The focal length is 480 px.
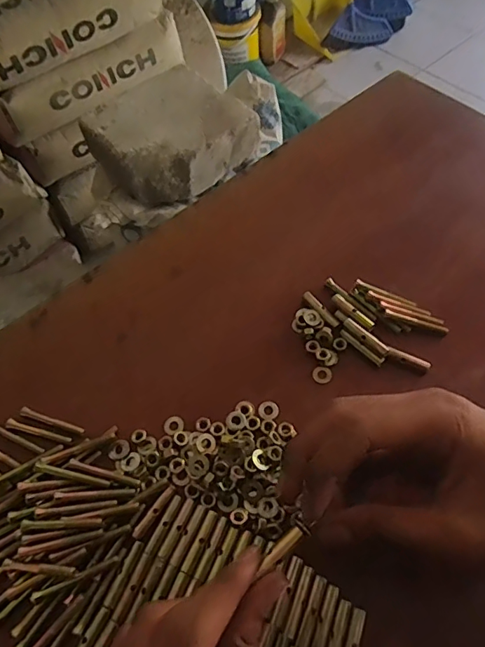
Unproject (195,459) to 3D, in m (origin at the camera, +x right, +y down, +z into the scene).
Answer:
(-0.031, 0.088, 0.312)

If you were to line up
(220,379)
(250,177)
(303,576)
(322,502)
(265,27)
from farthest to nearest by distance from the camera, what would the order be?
(265,27) > (250,177) > (220,379) > (303,576) > (322,502)

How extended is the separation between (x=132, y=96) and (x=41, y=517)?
0.656m

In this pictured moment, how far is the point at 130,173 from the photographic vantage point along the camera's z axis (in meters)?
0.691

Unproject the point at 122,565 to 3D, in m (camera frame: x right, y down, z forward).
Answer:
(-0.070, 0.141, 0.279)

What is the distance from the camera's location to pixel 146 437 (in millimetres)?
322

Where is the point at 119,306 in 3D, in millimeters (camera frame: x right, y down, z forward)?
(-97, -14, 380)

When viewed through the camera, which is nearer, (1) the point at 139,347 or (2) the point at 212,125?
(1) the point at 139,347

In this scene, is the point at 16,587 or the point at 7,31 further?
the point at 7,31

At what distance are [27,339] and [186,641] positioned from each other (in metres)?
0.257

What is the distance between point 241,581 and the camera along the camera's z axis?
209 mm

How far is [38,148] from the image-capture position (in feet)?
3.123

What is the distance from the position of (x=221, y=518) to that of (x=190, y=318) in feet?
0.486

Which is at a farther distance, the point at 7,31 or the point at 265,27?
the point at 265,27

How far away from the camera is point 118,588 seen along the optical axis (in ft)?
0.896

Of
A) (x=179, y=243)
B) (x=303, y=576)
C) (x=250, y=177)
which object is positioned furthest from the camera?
(x=250, y=177)

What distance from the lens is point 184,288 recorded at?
1.265ft

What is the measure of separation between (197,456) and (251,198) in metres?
0.236

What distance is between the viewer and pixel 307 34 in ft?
5.750

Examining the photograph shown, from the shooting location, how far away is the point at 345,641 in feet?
0.838

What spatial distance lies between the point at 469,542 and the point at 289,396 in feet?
0.491

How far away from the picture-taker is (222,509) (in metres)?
0.297

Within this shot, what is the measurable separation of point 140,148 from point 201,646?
63.4 centimetres
